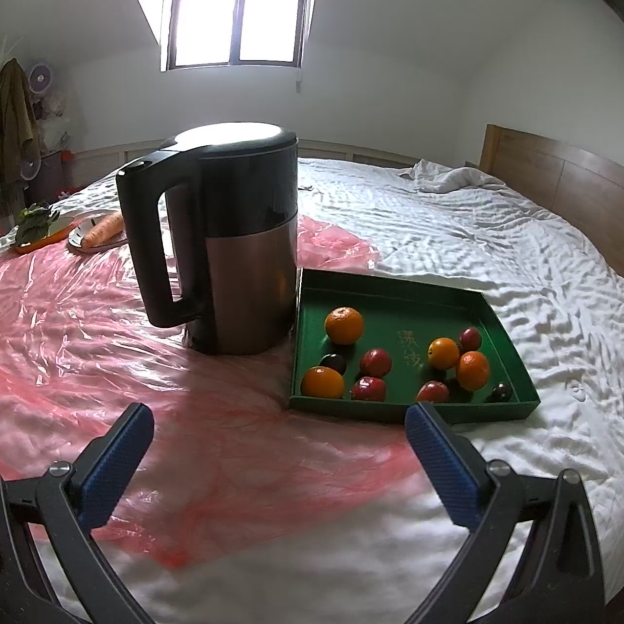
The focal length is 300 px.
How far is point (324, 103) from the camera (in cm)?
158.2
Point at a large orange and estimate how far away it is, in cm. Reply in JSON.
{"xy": [343, 324], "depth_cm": 32.6}
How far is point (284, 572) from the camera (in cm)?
13.4
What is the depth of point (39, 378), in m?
0.24
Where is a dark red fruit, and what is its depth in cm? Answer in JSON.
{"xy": [376, 362], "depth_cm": 29.6}
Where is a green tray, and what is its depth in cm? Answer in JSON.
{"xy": [403, 313], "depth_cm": 39.9}
